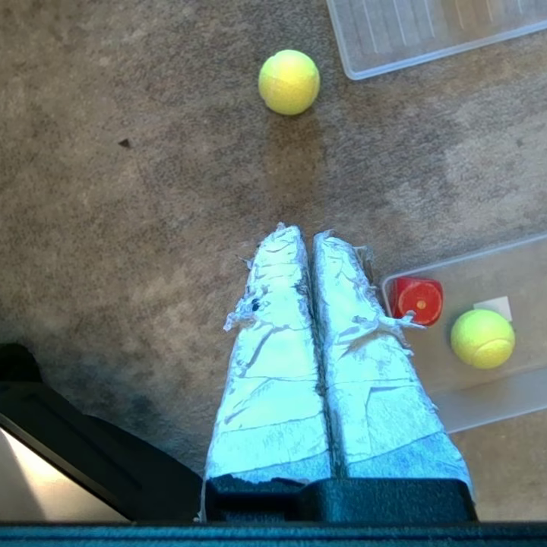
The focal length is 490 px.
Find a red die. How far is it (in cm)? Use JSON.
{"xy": [417, 298], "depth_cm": 51.9}
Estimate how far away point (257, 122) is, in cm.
56.7
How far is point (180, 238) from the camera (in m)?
0.582
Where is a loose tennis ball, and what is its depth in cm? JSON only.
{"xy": [289, 80], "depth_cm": 50.2}
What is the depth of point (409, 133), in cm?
56.1
